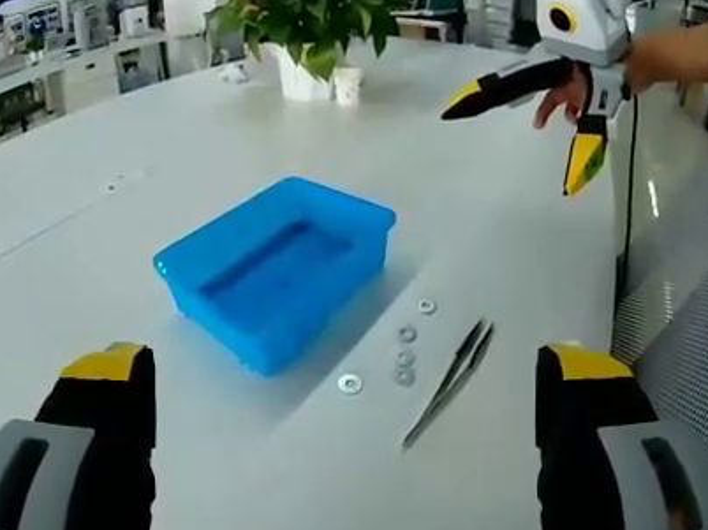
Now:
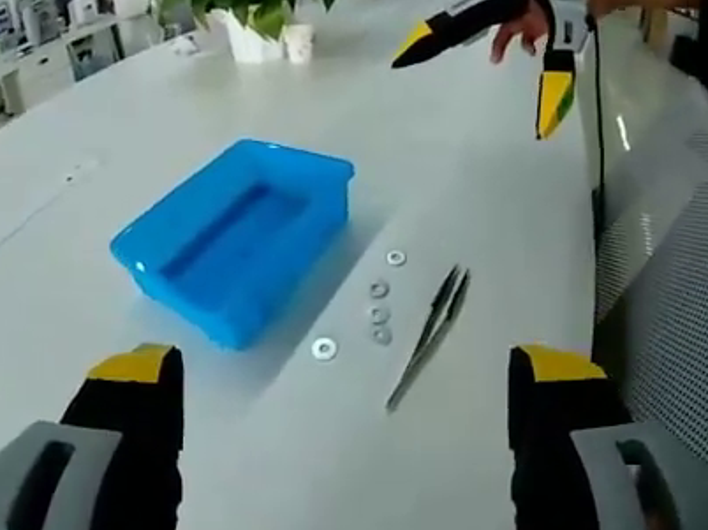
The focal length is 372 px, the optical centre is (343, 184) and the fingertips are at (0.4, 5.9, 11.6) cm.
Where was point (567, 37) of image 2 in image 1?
[602, 103]
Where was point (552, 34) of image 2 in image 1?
[588, 100]
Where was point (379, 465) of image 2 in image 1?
[391, 496]
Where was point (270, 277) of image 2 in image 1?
[306, 310]
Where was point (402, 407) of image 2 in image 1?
[419, 444]
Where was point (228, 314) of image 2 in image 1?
[262, 340]
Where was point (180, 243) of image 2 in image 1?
[221, 266]
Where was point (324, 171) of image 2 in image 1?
[367, 217]
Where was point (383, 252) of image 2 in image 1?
[414, 299]
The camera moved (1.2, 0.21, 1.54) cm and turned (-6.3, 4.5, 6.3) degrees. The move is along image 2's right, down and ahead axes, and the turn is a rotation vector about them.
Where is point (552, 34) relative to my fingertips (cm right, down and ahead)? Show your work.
In image 1: (588, 100)
Lens distortion: too large to triangulate
Depth by eye ≈ 23.5 cm
Right of the camera ≈ 15.9 cm
Down from the camera ≈ -11.5 cm
Offset = (right, down, depth) − fingertips = (15.9, -11.5, 23.5) − (0.4, 5.9, 11.6) = (15.5, -17.4, 11.9) cm
Between the fingers? no
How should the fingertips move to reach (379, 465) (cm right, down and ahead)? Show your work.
In image 1: (391, 496)
Lens distortion: too large to triangulate
Depth by eye ≈ 15.5 cm
Right of the camera ≈ 1.9 cm
Down from the camera ≈ 14.9 cm
Offset = (right, down, depth) − fingertips = (1.9, 14.9, 15.5) − (0.4, 5.9, 11.6) = (1.5, 9.0, 3.9) cm
Between the fingers? no
